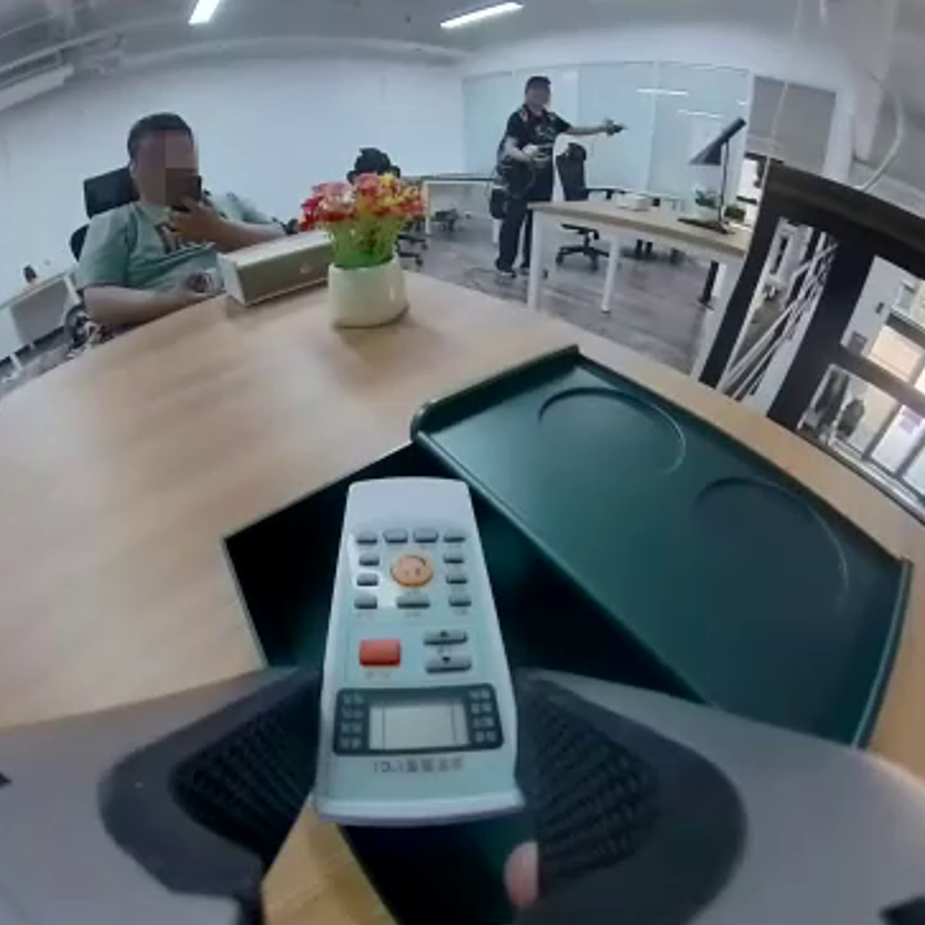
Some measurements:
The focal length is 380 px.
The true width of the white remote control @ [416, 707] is 2.0 inches.
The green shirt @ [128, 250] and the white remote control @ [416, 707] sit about 50.2 inches from each other.
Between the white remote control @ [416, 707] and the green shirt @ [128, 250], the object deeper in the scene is the green shirt.
